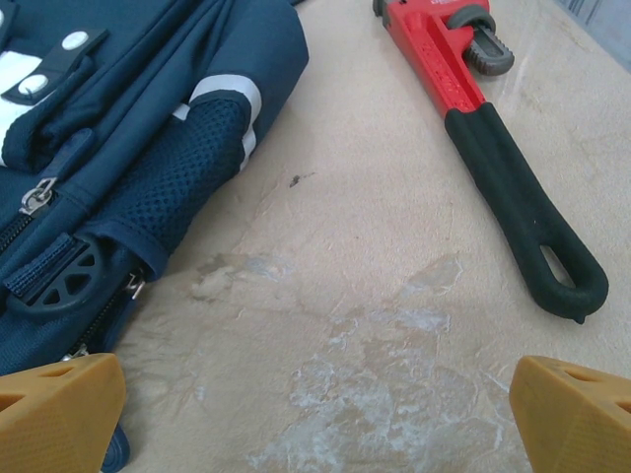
Query: Suppose you stand behind the camera facing the same way. Which shoulder, right or left, is the bag near [136, 103] closer to?
Result: left
Query: To set a cup down as far from the bag near [136, 103] as possible, which side of the image should it go on, right or left?
Result: right
